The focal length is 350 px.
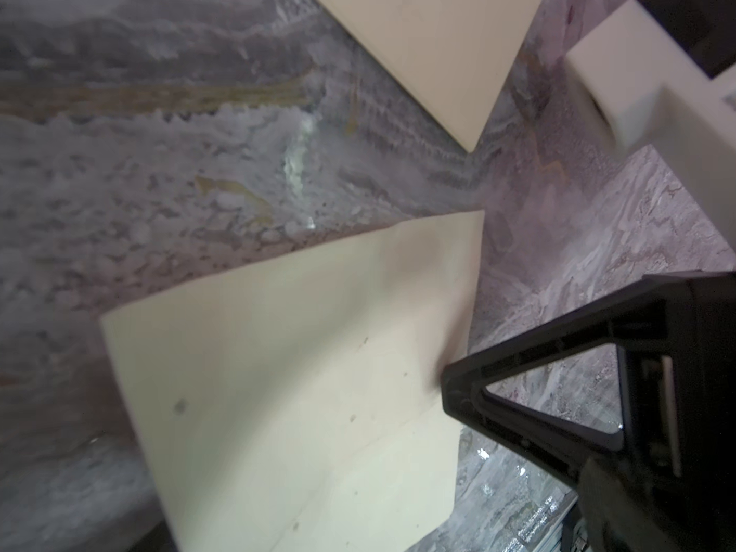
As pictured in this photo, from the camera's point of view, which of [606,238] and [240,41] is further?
[606,238]

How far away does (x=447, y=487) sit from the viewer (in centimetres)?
16.4

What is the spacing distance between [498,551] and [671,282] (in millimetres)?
231

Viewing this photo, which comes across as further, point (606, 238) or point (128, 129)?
point (606, 238)

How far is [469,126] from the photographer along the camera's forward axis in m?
0.10

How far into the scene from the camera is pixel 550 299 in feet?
0.53

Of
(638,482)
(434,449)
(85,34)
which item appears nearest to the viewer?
(85,34)

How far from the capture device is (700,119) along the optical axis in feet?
0.24

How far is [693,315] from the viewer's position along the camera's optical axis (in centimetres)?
7.0

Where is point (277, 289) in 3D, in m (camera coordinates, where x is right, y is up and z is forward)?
(-0.021, -0.003, 0.090)

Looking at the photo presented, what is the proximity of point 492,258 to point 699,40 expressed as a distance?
0.260 feet

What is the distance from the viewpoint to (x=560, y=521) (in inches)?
11.40

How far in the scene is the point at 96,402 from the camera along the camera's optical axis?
79 mm

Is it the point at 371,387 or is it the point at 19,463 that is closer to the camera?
the point at 19,463

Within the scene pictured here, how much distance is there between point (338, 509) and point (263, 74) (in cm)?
12.6

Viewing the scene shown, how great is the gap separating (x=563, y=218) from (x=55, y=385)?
0.17 metres

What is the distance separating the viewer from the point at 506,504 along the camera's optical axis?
0.21m

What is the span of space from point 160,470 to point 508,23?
0.473ft

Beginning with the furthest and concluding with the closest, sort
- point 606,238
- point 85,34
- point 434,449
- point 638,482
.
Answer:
point 606,238
point 434,449
point 638,482
point 85,34

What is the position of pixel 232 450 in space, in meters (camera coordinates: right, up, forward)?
(-0.034, -0.042, 0.096)

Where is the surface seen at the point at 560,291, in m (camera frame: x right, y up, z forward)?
(0.098, -0.007, 0.165)

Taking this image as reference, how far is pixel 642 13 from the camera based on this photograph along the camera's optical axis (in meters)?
0.08

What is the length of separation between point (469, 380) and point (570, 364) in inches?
4.74
